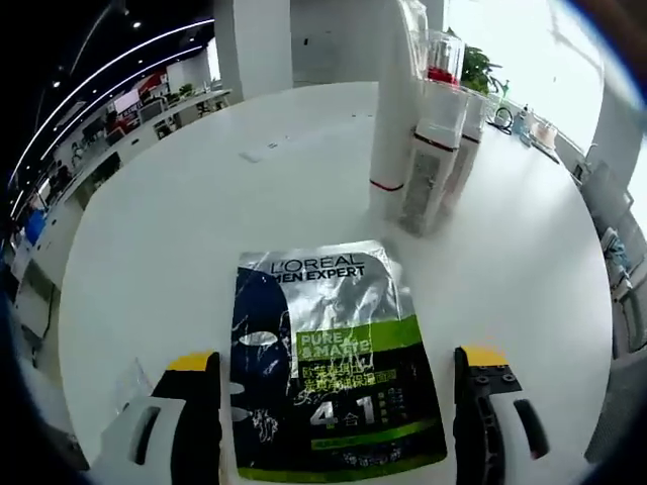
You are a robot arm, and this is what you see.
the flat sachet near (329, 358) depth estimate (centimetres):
11
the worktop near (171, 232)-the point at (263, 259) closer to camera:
point at (263, 259)
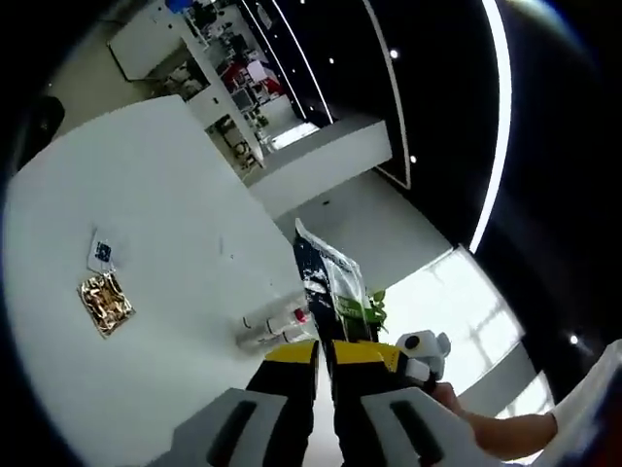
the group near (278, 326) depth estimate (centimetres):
33
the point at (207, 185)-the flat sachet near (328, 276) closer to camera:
flat sachet near (328, 276)
